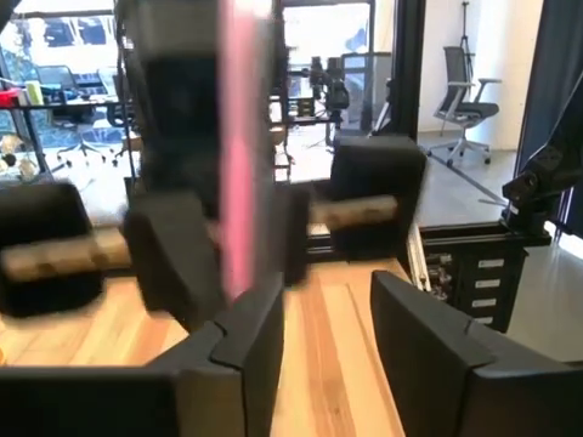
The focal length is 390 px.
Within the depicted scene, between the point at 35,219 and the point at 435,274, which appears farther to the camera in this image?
the point at 435,274

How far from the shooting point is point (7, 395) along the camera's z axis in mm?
35

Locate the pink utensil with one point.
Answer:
[243, 158]

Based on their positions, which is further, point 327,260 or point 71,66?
point 71,66

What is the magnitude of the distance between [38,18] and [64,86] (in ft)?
2.21

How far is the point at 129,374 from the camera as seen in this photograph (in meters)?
0.04

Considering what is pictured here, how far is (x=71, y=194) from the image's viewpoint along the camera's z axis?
162 mm

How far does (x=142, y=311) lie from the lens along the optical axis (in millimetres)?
585

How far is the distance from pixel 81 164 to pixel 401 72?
445.6cm

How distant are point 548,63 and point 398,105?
2.92 meters

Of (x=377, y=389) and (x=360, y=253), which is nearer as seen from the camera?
(x=360, y=253)

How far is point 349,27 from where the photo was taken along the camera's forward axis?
11.843ft

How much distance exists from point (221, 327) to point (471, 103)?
15.451 feet

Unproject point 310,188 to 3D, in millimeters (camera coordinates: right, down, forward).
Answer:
(9, -15, 194)

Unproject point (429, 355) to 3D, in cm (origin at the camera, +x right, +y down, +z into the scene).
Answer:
(2.5, 2.5, 7.1)

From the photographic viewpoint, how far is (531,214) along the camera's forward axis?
69.6 centimetres

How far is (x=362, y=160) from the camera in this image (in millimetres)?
186

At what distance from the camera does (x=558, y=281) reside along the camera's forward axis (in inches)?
85.88
